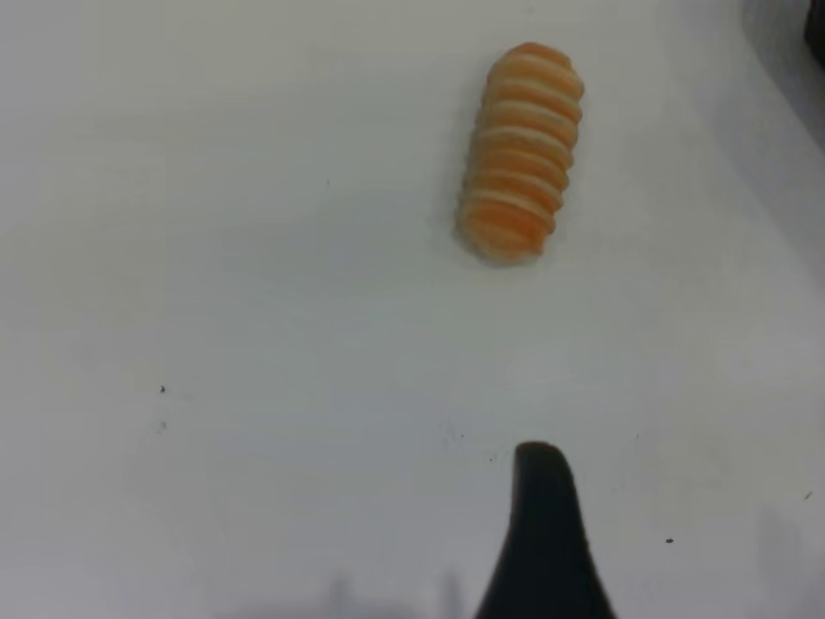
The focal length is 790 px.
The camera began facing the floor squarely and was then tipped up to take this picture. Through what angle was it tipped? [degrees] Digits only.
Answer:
21
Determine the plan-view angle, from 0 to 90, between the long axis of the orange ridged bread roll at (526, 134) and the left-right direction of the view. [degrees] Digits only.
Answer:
77
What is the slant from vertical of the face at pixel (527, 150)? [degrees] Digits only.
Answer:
85
